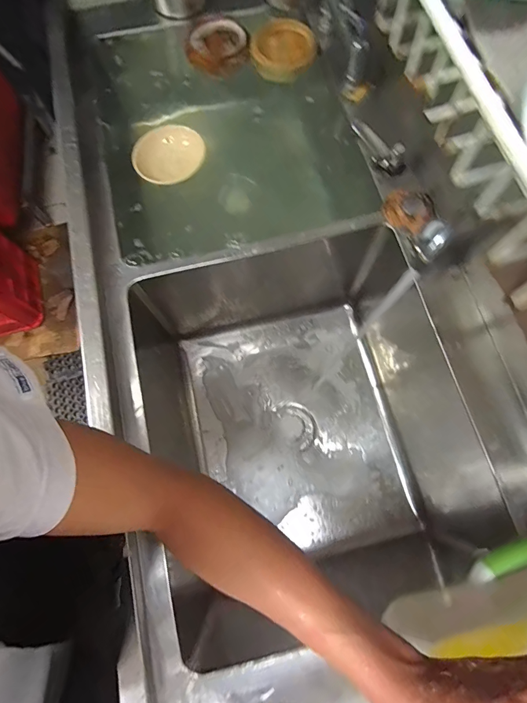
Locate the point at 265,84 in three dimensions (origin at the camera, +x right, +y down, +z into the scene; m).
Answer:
(0.005, -0.664, 0.906)

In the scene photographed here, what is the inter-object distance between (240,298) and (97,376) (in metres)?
0.465

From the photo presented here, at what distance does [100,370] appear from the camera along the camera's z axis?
1.936ft

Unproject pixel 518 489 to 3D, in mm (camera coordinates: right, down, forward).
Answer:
(400, 216, 573)

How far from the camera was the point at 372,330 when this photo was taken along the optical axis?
40.80 inches

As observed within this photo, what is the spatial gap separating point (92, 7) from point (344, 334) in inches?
43.15

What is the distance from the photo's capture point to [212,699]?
485 mm

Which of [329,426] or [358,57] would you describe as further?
[329,426]

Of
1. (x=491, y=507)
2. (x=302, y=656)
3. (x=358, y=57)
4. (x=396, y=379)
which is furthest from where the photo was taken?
(x=396, y=379)

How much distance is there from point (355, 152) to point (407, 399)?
632 millimetres

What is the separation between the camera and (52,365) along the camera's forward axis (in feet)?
5.079

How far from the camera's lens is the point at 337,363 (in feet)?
3.283

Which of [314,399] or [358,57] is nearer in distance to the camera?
[358,57]

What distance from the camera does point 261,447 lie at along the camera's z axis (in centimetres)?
94.1

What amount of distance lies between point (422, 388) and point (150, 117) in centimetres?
95.8

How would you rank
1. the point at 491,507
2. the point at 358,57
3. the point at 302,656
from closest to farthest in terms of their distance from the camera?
the point at 302,656 < the point at 358,57 < the point at 491,507

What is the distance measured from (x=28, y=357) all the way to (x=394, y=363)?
1.492 m

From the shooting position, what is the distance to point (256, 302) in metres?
0.986

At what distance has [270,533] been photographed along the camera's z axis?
0.317 m

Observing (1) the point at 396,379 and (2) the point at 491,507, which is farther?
(1) the point at 396,379

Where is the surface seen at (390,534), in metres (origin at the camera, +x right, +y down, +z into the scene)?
(0.304, 0.437, 0.873)

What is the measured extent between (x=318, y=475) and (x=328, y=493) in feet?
0.160

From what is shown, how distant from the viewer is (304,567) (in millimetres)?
304
